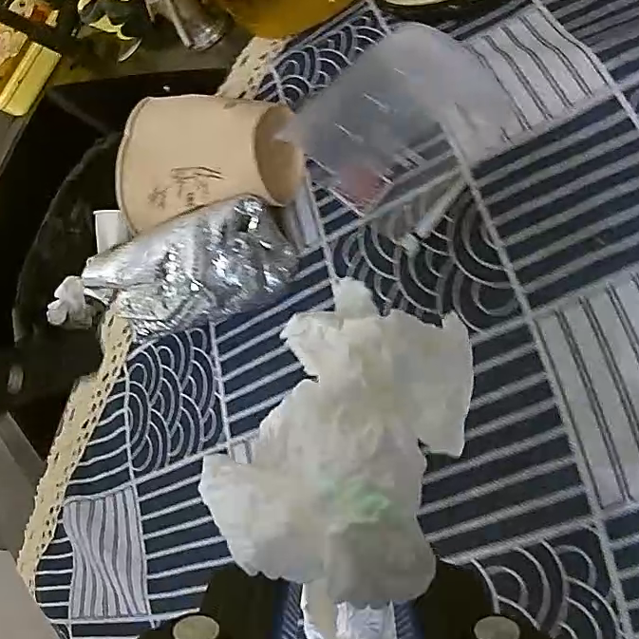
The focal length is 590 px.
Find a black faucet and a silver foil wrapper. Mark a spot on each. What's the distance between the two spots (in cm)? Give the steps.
Black faucet: pixel (55, 34), depth: about 50.7 cm
Silver foil wrapper: pixel (214, 261), depth: about 23.9 cm
Offset across the image: about 42.4 cm
Depth offset = 50.7 - 23.9 = 26.8 cm
Total distance = sqrt(offset across the image^2 + depth offset^2) = sqrt(42.4^2 + 26.8^2) = 50.2 cm
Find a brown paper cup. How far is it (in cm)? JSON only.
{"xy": [187, 154], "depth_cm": 25.9}
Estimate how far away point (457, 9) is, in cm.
24.4
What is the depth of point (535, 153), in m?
0.21
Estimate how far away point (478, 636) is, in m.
0.07
